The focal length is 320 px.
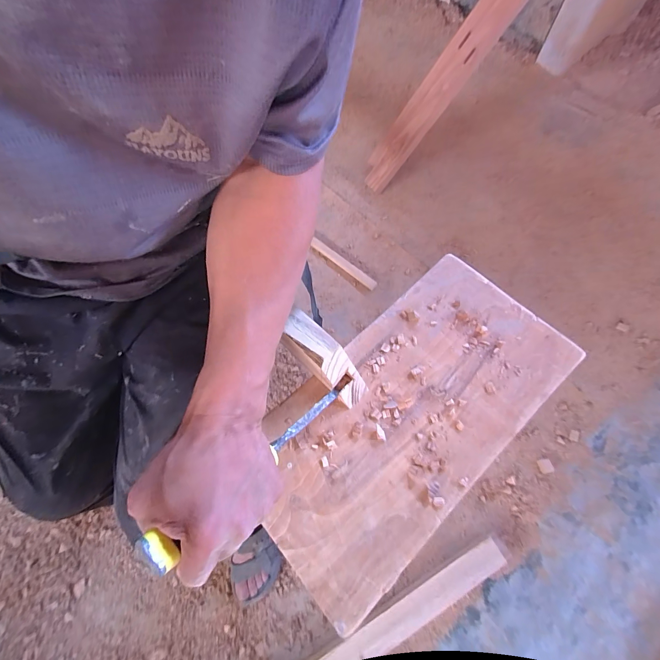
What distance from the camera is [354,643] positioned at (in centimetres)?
64.4

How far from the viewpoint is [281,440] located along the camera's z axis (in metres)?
0.34

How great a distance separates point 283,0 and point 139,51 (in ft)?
0.24

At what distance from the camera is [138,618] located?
0.71 meters

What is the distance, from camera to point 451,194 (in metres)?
1.28

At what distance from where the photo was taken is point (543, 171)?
1.33 meters

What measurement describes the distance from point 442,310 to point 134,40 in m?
0.43

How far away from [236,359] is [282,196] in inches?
5.11

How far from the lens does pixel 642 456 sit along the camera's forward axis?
31.16 inches

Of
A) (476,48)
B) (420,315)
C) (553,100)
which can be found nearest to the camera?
(420,315)

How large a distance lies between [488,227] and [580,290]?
377 millimetres

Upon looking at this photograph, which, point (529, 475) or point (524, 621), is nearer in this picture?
point (524, 621)

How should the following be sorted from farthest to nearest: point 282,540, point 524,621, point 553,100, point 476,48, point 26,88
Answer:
point 553,100 > point 476,48 > point 524,621 > point 282,540 > point 26,88

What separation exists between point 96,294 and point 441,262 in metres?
0.46

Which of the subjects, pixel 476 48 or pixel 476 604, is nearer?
pixel 476 604

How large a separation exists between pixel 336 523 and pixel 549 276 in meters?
1.13

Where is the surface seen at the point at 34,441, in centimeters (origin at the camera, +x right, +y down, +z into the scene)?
(-34.7, 13.1, 37.7)

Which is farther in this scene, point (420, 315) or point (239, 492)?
point (420, 315)

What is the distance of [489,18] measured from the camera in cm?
107.3

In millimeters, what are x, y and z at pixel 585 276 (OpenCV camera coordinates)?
(853, -179, 1073)

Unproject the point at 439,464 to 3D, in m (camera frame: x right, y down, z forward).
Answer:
(0.136, 0.166, 0.397)

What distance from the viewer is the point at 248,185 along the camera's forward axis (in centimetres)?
24.8

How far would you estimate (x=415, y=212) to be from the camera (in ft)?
4.05
